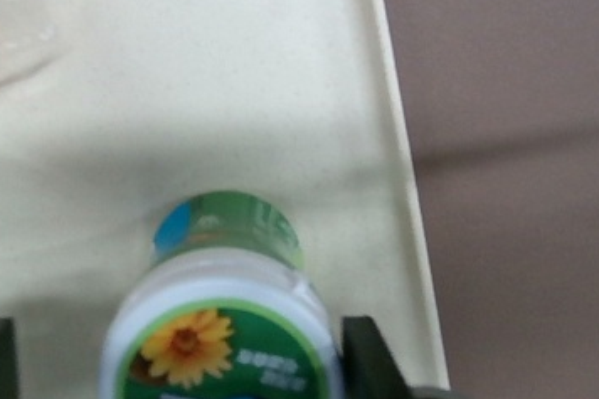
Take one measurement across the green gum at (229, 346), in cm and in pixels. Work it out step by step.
Real size ≈ 5.2 cm
Edges: (100, 398), (323, 309)
Apparent size = √((323 − 100)² + (398 − 309)²) = 240 px
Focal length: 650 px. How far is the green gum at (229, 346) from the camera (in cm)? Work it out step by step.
Distance = focal length × real size ÷ apparent size = 650 × 5.2 ÷ 240 = 14.1 cm
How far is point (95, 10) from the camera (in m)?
0.212
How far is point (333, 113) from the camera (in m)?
0.214
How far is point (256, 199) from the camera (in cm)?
21.4
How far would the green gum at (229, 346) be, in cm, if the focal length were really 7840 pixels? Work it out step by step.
Distance = focal length × real size ÷ apparent size = 7840 × 5.2 ÷ 240 = 169.9 cm
